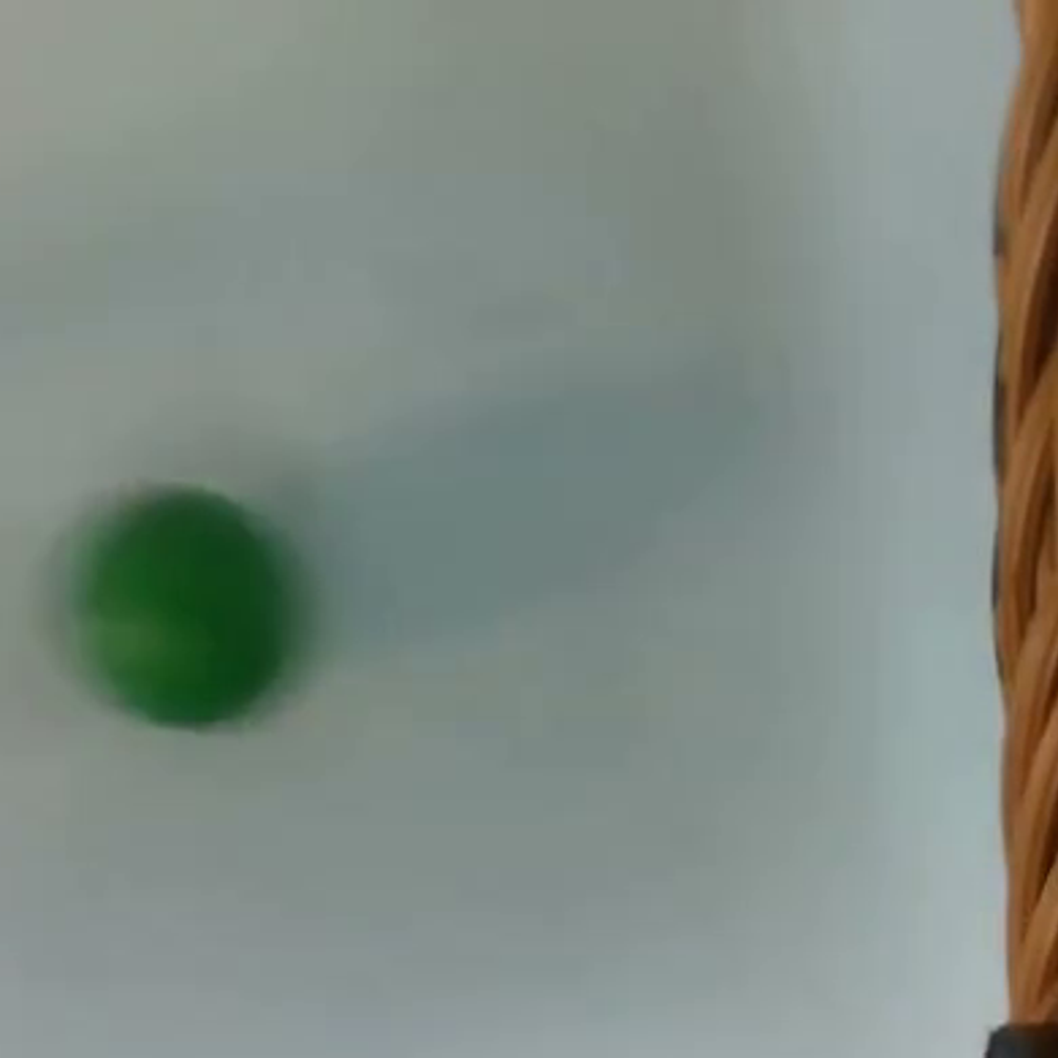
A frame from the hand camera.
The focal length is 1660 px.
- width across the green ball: 4 centimeters.
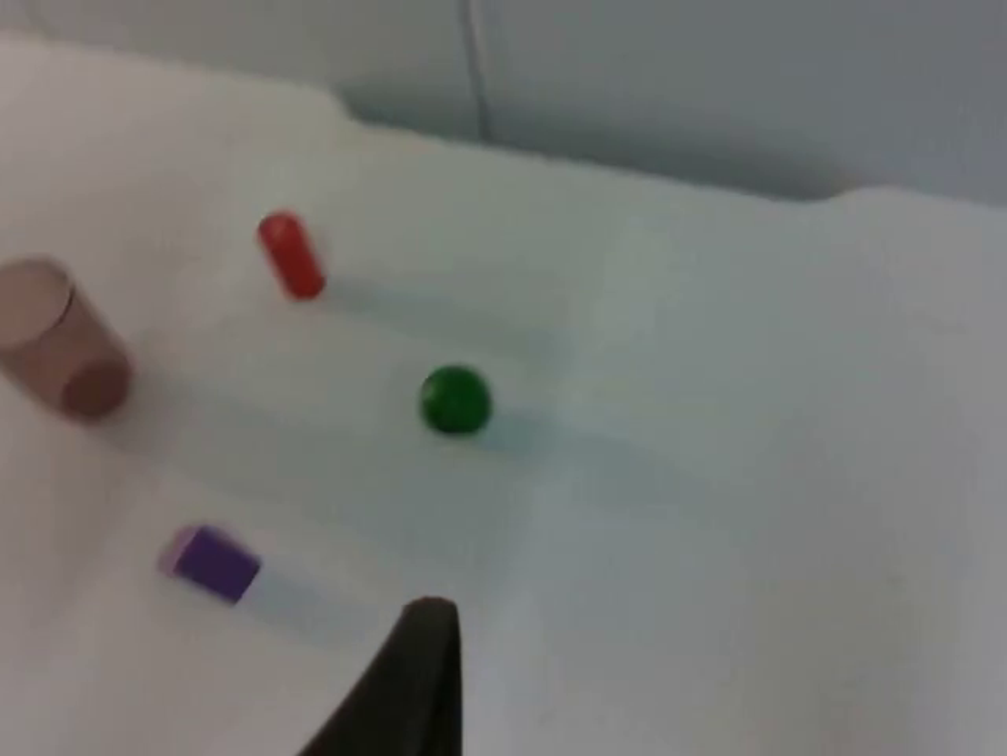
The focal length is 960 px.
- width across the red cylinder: 3 centimeters.
